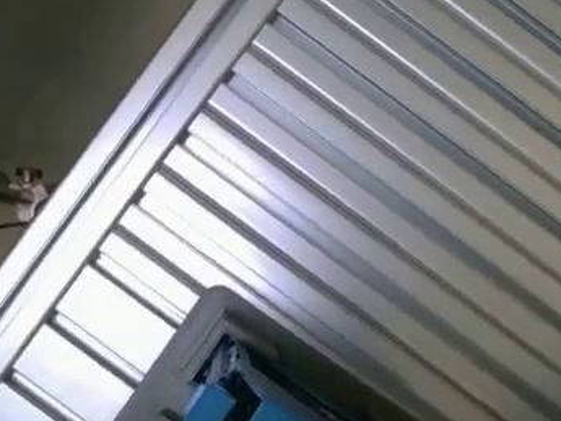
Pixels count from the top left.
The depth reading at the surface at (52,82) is 116.3 cm.
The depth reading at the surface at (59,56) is 116.8 cm.
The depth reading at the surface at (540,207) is 35.2 cm.
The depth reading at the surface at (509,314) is 34.7 cm.
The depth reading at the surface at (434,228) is 34.8 cm.
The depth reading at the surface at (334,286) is 34.3 cm.
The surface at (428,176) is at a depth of 35.1 cm.
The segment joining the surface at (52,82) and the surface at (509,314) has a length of 102.0 cm.
